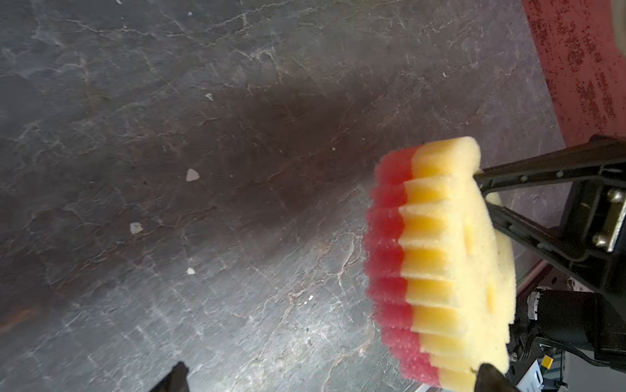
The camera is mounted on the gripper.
### Is the spot at pixel (40, 349) set back farther from the camera than the spot at pixel (354, 345)? True or false?
false

### What's farther from the viewpoint: the spot at pixel (108, 189) or the spot at pixel (625, 68)?
spot at pixel (625, 68)

### Which object has the greater depth, the spot at pixel (169, 74) or the spot at pixel (508, 231)?
spot at pixel (169, 74)

### 30 cm — is the spot at pixel (13, 365) closer than that to the camera? True or false?
true

### How much distance lies between the spot at pixel (13, 365) and the spot at pixel (354, 345), point to point (centimeters)?
22.1

### What distance separates the spot at pixel (108, 189) from the spot at pixel (169, 74) (centimeters)?
8.7

